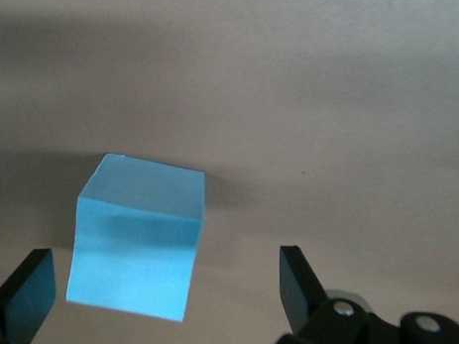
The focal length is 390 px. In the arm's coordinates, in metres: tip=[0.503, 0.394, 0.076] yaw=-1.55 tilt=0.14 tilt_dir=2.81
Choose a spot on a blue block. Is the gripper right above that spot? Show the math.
Blue block: pixel (141, 207)
Going straight down, the gripper lands at: (170, 235)
Error right in the picture ≈ -0.014 m
Error up in the picture ≈ 0.012 m
Picture right, in the arm's axes = (cos(yaw), sin(yaw)) = (cos(-1.55), sin(-1.55)) = (0.021, -1.000)
Picture up, in the arm's axes = (-sin(yaw), cos(yaw)) = (1.000, 0.021)
Move = error right · picture right + error up · picture up = -0.014 · (0.021, -1.000) + 0.012 · (1.000, 0.021) = (0.012, 0.014) m
New position = tip + move = (0.503, 0.394) + (0.012, 0.014) = (0.515, 0.408) m
Distance to move = √(0.012² + 0.014²) = 0.018 m
Lined up (within 0.02 m)? 0.018 < 0.02, so yes
